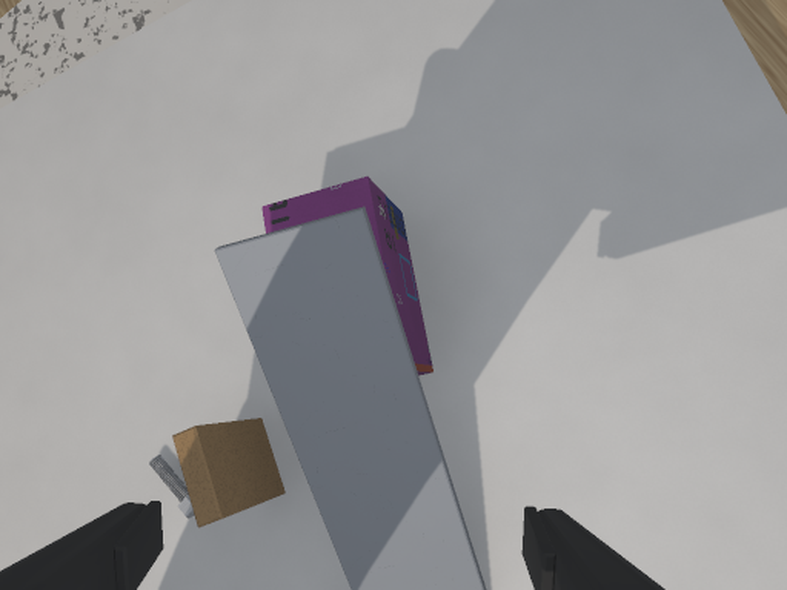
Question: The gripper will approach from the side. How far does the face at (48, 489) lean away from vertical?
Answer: 90°

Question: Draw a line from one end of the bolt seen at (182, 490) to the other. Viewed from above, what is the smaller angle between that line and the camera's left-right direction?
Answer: 43°

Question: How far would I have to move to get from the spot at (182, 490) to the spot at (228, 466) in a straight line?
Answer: 52 millimeters

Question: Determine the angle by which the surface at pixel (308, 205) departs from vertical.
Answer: 90°

